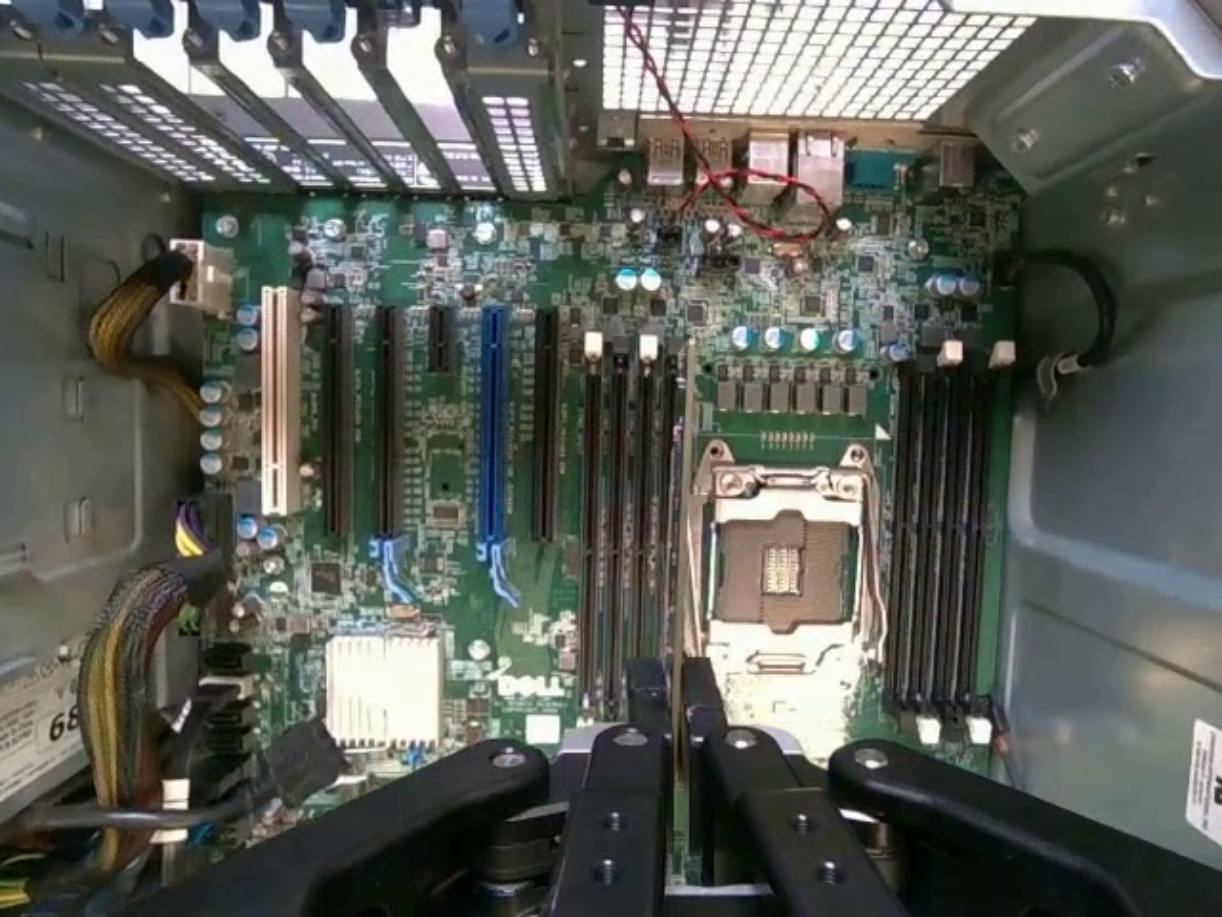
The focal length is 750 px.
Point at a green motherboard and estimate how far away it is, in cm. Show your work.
Location: (524, 377)
Endpoints: (234, 502), (1007, 456)
Apparent size = sqrt((1007 - 234)^2 + (502 - 456)^2) = 774 px
Real size: about 30.6 cm
Depth = focal length * real size / apparent size = 750 * 30.6 / 774 = 29.7 cm
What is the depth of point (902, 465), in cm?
29.5
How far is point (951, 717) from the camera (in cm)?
29.4
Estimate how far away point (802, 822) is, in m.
0.087
